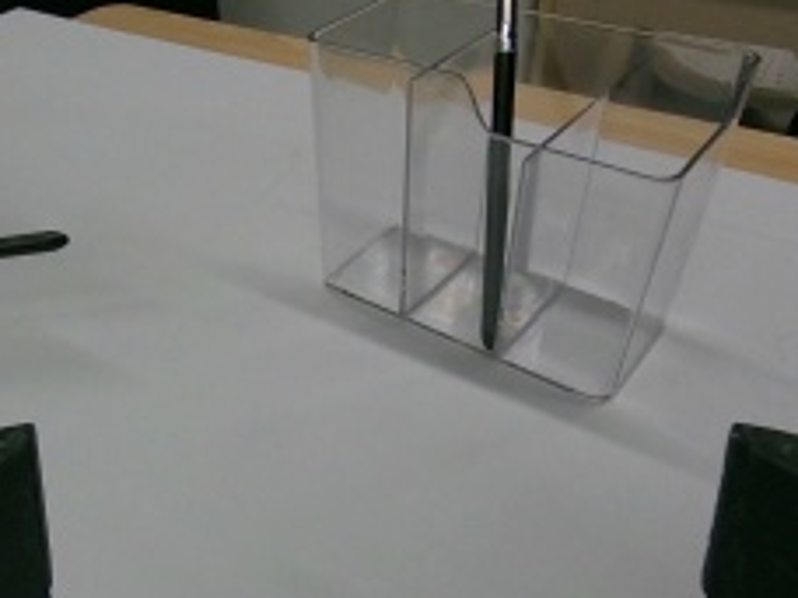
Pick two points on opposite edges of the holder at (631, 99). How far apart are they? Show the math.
Actual size ≈ 13.0 cm
Edges: (317, 97), (692, 233)
Apparent size = √((692 − 317)² + (233 − 97)²) = 399 px
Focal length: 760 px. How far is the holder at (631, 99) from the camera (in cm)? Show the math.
Distance from the camera = focal length × actual size / apparent size = 760 × 13.0 / 399 = 24.8 cm
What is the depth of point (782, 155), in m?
0.412
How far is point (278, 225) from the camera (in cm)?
35.7
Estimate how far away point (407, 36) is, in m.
0.279
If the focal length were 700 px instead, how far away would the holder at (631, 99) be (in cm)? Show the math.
Distance from the camera = focal length × actual size / apparent size = 700 × 13.0 / 399 = 22.8 cm
